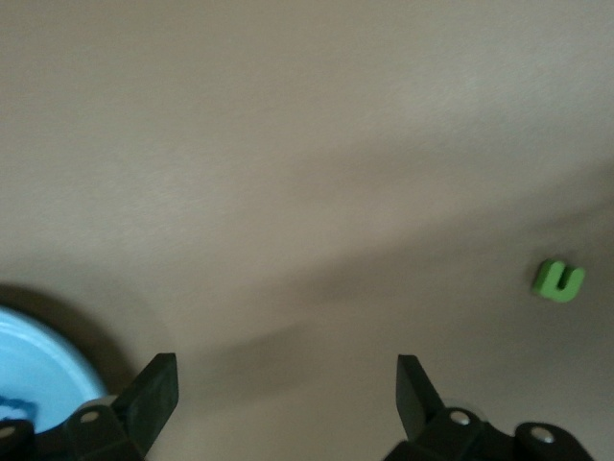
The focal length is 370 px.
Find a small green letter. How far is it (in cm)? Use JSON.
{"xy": [557, 283], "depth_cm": 24.2}
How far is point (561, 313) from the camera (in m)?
0.249
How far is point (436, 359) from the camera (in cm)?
25.2
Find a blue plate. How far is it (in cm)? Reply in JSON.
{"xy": [48, 378], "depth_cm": 24.6}
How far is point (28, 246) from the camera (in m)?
0.238
